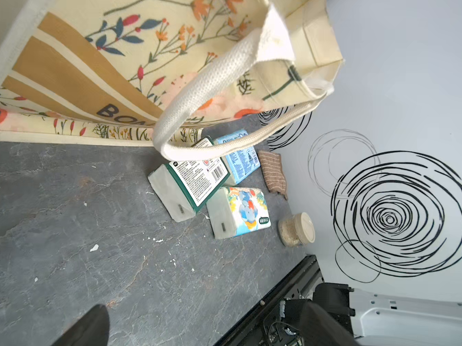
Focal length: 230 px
the canvas bag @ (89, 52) side relative to gripper (left/right)	left
